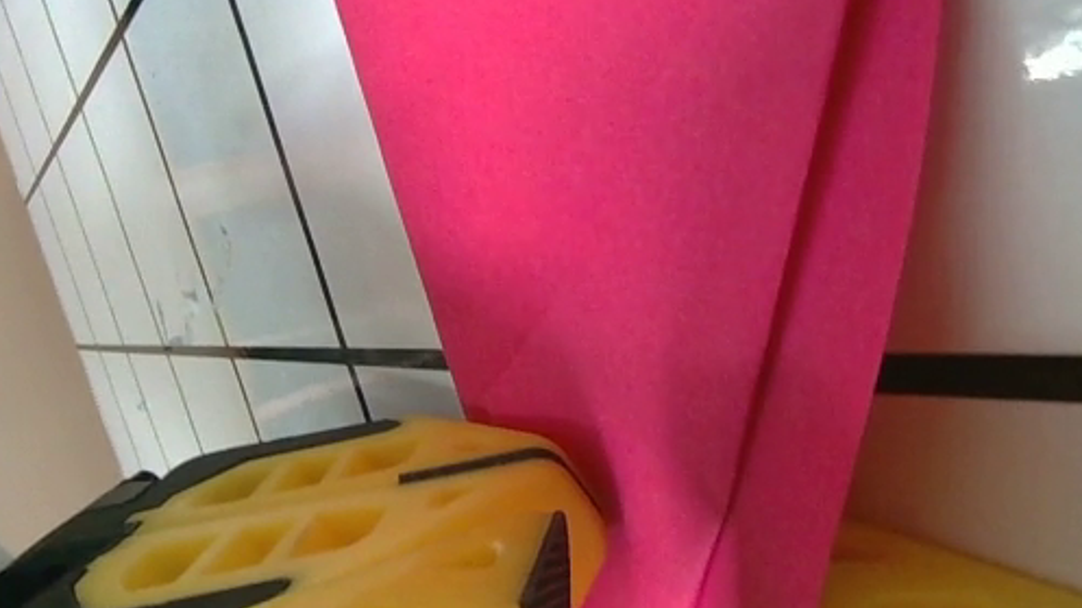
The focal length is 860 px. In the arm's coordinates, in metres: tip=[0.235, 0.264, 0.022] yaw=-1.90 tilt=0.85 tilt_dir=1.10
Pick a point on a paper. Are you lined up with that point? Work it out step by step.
Paper: at (649, 101)
Spot straight below the gripper: (685, 537)
Gap right in the picture ≈ -0.008 m
Gap up in the picture ≈ 0.047 m
Picture right, in the arm's axes = (cos(yaw), sin(yaw)) = (cos(-1.90), sin(-1.90)) = (-0.323, -0.946)
Picture up, in the arm's axes = (-sin(yaw), cos(yaw)) = (0.946, -0.323)
Move = gap right * picture right + gap up * picture up = -0.008 * (-0.323, -0.946) + 0.047 * (0.946, -0.323) = (0.047, -0.008) m
Target = tip + move = (0.235, 0.264) + (0.047, -0.008) = (0.282, 0.256) m
Length of the move = sqrt(0.047^2 + (-0.008)^2) = 0.048 m
Lined up (within 0.02 m)? 0.048 >= 0.02, so no
